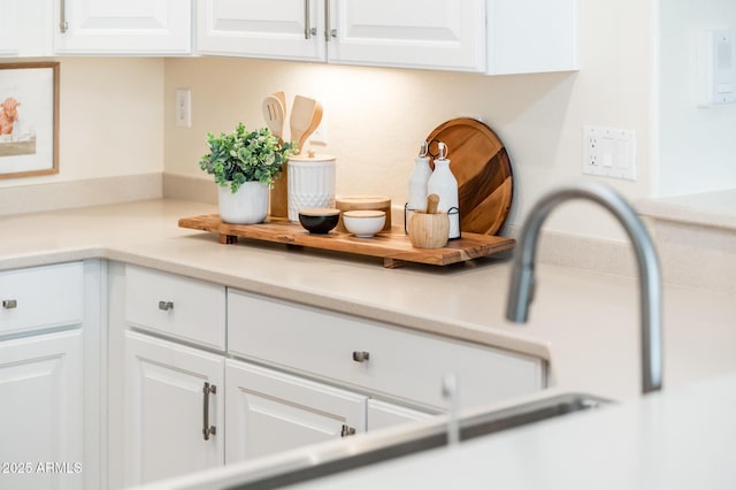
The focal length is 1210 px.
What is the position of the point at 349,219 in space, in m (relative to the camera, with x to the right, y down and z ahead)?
(-0.04, -0.06, 2.81)

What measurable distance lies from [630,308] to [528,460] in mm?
1253

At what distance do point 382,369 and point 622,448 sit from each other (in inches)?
47.5

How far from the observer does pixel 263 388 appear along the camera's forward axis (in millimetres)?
2629

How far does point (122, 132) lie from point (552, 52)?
160 centimetres

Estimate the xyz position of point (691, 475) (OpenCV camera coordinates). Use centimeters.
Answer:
(31, 22, 114)

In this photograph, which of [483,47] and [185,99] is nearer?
[483,47]

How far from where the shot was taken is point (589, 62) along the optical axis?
8.69 feet

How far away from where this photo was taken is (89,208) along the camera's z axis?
361 centimetres

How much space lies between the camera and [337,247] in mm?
2758

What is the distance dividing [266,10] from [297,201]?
1.55 feet

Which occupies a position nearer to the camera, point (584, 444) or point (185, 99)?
point (584, 444)

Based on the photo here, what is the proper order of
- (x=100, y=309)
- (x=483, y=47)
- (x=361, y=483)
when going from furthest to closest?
1. (x=100, y=309)
2. (x=483, y=47)
3. (x=361, y=483)

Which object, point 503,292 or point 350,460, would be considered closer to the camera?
point 350,460

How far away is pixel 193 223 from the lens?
3076 mm

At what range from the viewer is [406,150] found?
3.05 meters

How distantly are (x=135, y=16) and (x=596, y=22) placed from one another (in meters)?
1.23

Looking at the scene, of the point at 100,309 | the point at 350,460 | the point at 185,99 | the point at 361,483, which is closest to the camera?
the point at 361,483

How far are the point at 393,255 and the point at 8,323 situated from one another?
3.06 ft

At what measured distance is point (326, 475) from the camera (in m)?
1.32

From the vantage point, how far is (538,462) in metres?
1.15

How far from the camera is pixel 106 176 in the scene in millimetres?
3695

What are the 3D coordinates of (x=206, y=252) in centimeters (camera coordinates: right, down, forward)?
(-39, 2, 289)
